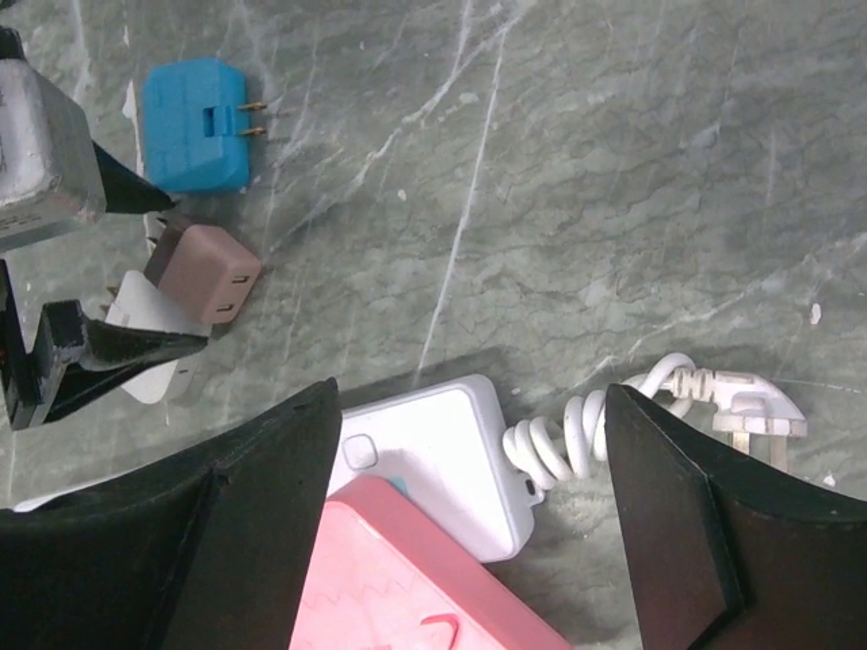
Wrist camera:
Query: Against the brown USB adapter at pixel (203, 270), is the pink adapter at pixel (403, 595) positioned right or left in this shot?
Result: Right
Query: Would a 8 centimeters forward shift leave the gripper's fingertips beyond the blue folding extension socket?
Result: No
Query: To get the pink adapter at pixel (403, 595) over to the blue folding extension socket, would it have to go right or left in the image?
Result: Left
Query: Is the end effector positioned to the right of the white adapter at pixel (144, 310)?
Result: Yes
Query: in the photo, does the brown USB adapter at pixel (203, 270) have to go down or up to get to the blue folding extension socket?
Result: Up
